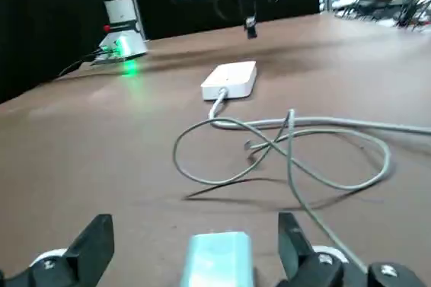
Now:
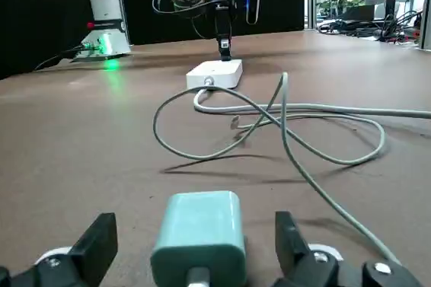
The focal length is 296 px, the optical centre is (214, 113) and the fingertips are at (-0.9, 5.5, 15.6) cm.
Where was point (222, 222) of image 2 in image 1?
[235, 267]
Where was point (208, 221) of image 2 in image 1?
[223, 265]
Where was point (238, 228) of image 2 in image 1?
[249, 270]
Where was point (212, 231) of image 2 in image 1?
[226, 276]
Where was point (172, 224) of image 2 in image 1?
[193, 269]
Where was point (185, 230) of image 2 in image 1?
[204, 274]
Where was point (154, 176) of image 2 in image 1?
[176, 204]
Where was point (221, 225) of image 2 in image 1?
[234, 270]
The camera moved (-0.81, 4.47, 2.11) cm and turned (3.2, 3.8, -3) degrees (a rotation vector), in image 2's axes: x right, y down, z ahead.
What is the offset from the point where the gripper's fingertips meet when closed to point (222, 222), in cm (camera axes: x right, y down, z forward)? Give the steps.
Match in image 1: (235, 267)
Lens distortion: small
Without the rotation = (235, 267) rotated by (-3.2, -3.8, 3) degrees = (207, 289)
Disparity in y = 289 - 222 = 67 px
Pixels from centre = 289 - 113 = 176 px
Depth = (focal length · move down - pixels from centre · move ahead) / disparity = (296 · 4.47 - 176 · 2.11) / 67 = (1323.12 - 371.36) / 67 = 951.76 / 67 = 14.2 cm
Right of the camera = (x - centre x) · depth / focal length = (222 - 214) · 14.2 / 296 = 0.4 cm
Down from the camera = (y - centre y) · depth / focal length = (222 - 113) · 14.2 / 296 = 5.2 cm
From the fingertips = (right, down, depth) - fingertips = (0.4, 5.2, 14.2) - (-0.9, 5.5, 15.6) = (1.3, -0.3, -1.4) cm
Between the fingers? yes
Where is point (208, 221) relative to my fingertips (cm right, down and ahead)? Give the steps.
Match in image 1: (223, 265)
Lens distortion: small
Without the rotation = (223, 265) rotated by (-3.2, -3.8, 3) degrees = (195, 286)
Disparity in y = 286 - 221 = 65 px
Pixels from centre = 286 - 113 = 173 px
Depth = (focal length · move down - pixels from centre · move ahead) / disparity = (296 · 4.47 - 173 · 2.11) / 65 = (1323.12 - 365.03) / 65 = 958.09 / 65 = 14.7 cm
Right of the camera = (x - centre x) · depth / focal length = (208 - 214) · 14.7 / 296 = -0.3 cm
Down from the camera = (y - centre y) · depth / focal length = (221 - 113) · 14.7 / 296 = 5.4 cm
From the fingertips = (right, down, depth) - fingertips = (-0.3, 5.4, 14.7) - (-0.9, 5.5, 15.6) = (0.6, -0.1, -0.9) cm
Between the fingers? yes
